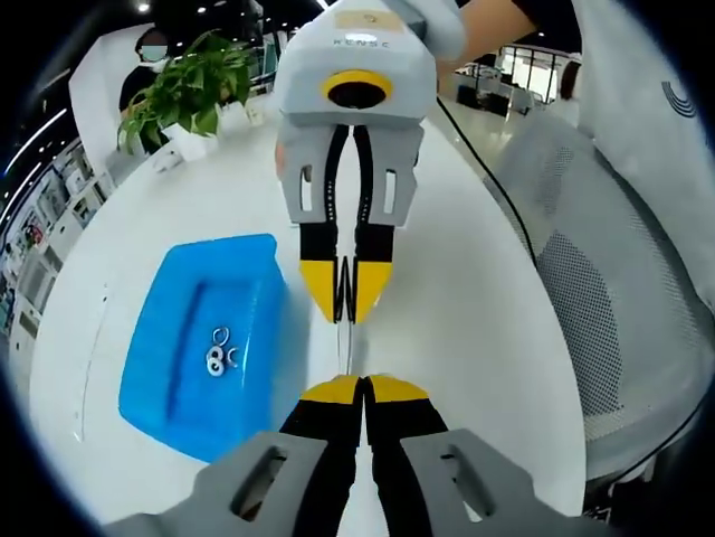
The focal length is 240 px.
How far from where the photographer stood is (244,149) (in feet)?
1.495

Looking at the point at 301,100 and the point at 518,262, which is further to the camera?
the point at 518,262

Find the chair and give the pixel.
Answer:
[603, 301]

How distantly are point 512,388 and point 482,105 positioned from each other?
5384mm

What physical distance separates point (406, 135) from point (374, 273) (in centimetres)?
8.6

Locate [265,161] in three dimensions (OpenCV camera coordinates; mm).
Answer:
(-183, -205, 389)

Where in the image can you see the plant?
(196, 83)

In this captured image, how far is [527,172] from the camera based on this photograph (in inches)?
10.35

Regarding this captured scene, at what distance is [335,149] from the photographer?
0.416 ft

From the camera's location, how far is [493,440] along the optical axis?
117mm

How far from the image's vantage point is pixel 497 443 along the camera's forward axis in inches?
4.53

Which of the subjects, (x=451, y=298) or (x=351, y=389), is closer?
(x=351, y=389)

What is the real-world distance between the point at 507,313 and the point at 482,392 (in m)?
0.078

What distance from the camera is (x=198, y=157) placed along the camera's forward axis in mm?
476

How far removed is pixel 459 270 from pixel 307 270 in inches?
5.90

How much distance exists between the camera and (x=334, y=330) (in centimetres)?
18.2

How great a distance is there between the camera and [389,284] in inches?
8.20

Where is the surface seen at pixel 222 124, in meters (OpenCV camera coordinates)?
(-0.570, -0.596, 0.711)

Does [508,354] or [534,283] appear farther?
[534,283]
